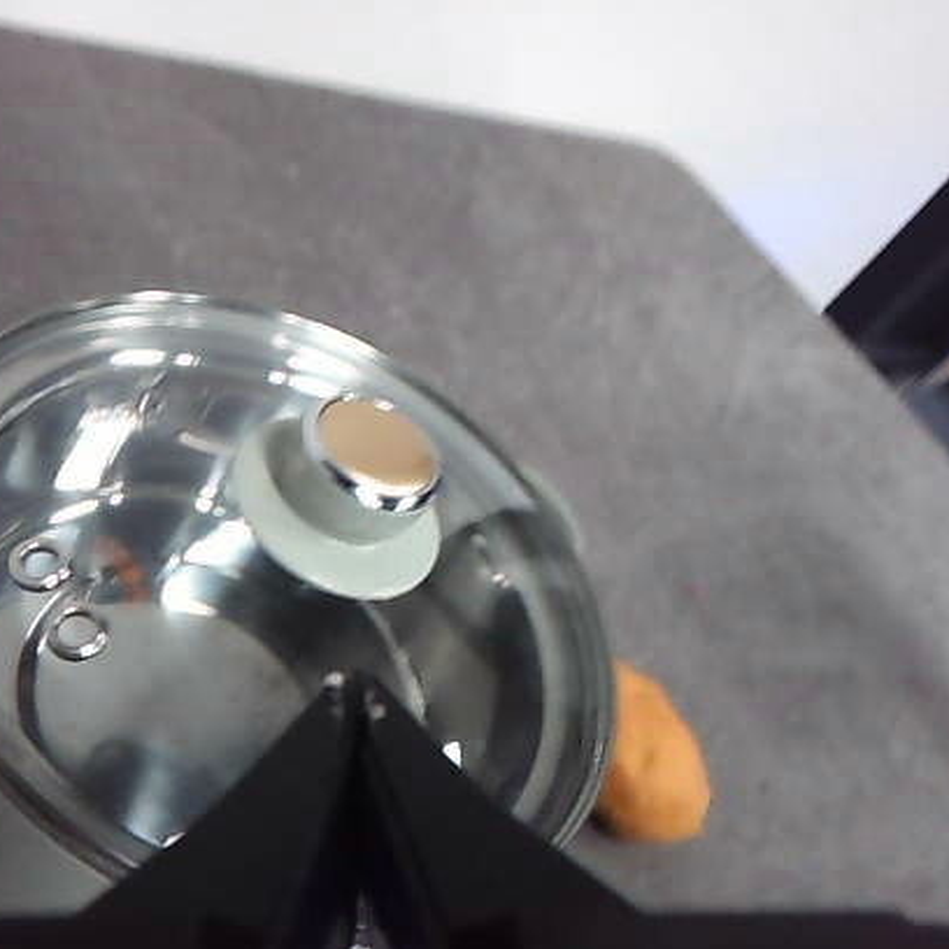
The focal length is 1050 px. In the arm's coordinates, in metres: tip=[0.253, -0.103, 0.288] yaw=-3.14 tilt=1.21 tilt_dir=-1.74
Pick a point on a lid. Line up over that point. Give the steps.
Lid: at (177, 615)
Going straight down, the gripper lands: below the image
Offset right in the image ≈ 0.027 m
Offset up in the image ≈ 0.218 m
Image right, in the arm's axes = (cos(yaw), sin(yaw)) = (cos(-3.14), sin(-3.14)) = (-1.000, -0.002)
Image up, in the arm's axes = (-sin(yaw), cos(yaw)) = (0.002, -1.000)
Move = offset right × image right + offset up × image up = 0.027 × (-1.000, -0.002) + 0.218 × (0.002, -1.000) = (-0.027, -0.218) m
Goal = tip + move = (0.253, -0.103) + (-0.027, -0.218) = (0.226, -0.321) m
Distance to move = √((-0.027)² + (-0.218)²) = 0.220 m
Already lined up (within 0.02 m)? 0.220 ≥ 0.02, so no
